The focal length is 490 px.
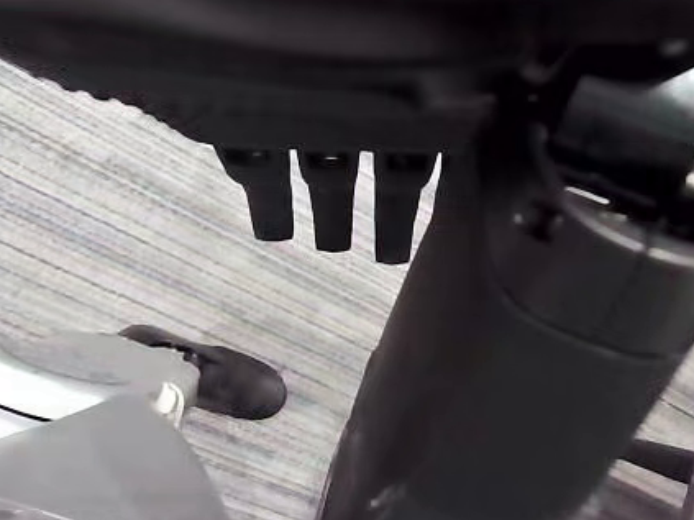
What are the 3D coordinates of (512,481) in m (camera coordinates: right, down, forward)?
(0.029, 0.039, 0.082)

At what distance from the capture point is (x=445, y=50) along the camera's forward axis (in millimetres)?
52

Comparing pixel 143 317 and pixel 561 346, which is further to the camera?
pixel 143 317

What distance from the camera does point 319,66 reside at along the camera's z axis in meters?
0.055

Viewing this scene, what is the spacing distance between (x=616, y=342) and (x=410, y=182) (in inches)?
2.34

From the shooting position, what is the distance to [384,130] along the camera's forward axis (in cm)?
6.9

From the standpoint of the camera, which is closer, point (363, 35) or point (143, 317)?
point (363, 35)

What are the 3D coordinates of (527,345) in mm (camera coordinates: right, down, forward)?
(24, 12, 63)

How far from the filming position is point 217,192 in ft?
2.039

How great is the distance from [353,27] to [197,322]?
58.3 cm

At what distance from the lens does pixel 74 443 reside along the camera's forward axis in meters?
0.171

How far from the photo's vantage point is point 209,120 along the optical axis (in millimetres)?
69

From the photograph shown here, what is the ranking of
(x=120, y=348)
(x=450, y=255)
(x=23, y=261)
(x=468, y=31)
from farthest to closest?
(x=23, y=261), (x=120, y=348), (x=450, y=255), (x=468, y=31)

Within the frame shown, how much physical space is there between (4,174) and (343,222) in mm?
574

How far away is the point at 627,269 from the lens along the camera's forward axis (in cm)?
5.4

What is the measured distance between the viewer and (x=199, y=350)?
0.577 meters

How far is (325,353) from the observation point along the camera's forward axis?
24.66 inches

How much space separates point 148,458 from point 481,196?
161 millimetres

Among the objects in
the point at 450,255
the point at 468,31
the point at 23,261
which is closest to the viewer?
the point at 468,31

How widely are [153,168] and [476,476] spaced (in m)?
0.599

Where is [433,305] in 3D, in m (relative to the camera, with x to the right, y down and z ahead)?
(0.015, 0.008, 0.080)

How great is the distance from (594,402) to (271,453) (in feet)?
1.919

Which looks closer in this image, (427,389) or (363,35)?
(363,35)
